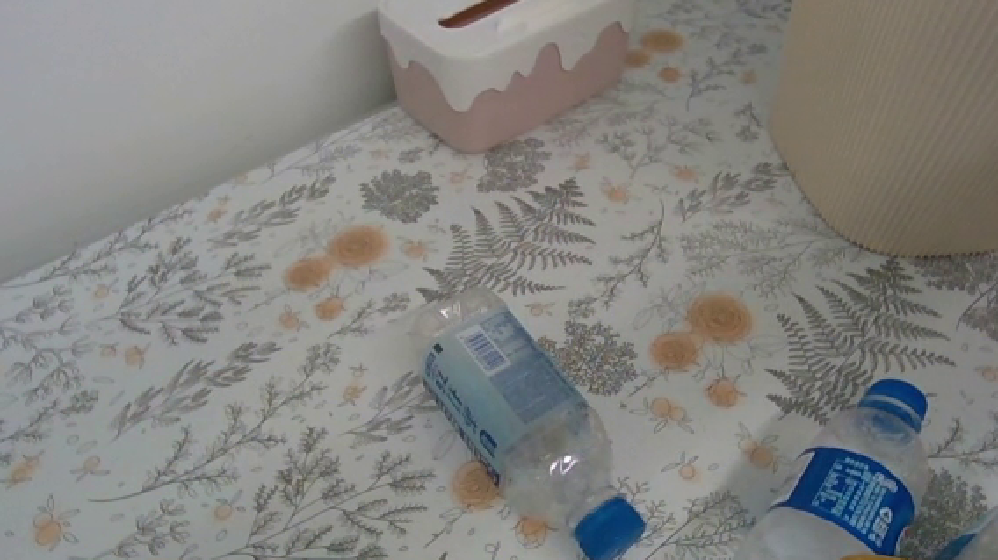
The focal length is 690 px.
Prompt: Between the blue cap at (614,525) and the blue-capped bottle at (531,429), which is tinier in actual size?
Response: The blue cap.

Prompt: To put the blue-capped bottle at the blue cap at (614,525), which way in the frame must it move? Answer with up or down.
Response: Down.

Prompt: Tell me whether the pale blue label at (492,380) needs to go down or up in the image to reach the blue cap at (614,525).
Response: Down.

